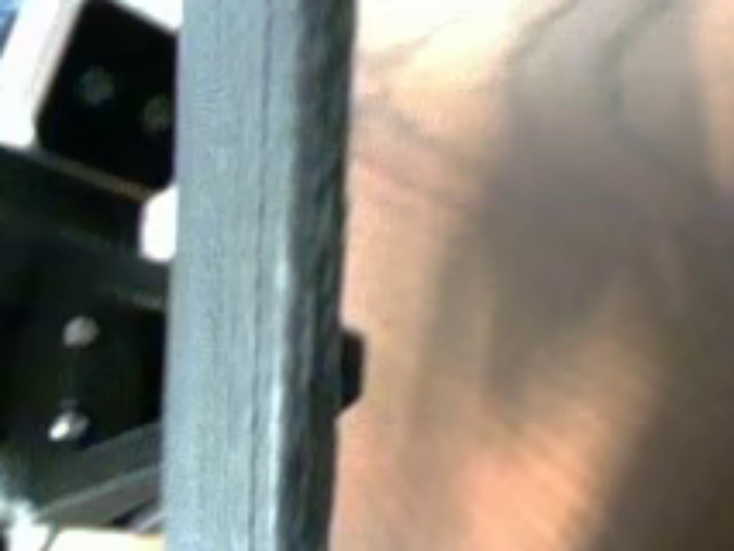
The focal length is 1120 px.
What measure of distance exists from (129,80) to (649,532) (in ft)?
0.551

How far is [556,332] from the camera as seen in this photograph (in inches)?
12.23

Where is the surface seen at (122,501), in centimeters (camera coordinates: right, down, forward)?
(-5.3, 5.1, 26.1)

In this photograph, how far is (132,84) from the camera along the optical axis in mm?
298

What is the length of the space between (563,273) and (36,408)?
14.3cm

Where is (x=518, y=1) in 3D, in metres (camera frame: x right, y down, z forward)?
(0.060, -0.106, 0.441)

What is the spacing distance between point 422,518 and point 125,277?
138 mm

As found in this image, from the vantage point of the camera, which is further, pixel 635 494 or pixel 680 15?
pixel 680 15

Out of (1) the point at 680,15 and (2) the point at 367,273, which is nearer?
(1) the point at 680,15

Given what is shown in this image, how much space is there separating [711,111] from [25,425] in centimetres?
17.4

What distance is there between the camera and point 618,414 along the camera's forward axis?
0.863 ft

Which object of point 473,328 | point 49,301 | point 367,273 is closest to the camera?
point 49,301

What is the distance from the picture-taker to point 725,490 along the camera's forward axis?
212 mm

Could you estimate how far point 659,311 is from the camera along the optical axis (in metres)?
0.261

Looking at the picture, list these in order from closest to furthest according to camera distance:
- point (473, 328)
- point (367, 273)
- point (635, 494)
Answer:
point (635, 494) < point (473, 328) < point (367, 273)

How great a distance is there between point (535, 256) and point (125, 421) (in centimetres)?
13.5

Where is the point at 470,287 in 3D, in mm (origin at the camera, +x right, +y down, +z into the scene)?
(37, 4, 389)

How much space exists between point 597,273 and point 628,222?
0.017 meters

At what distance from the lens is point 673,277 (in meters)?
0.259

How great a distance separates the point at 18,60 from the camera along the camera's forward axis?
0.295 metres

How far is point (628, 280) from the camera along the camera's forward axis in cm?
27.9

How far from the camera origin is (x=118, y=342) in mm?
268
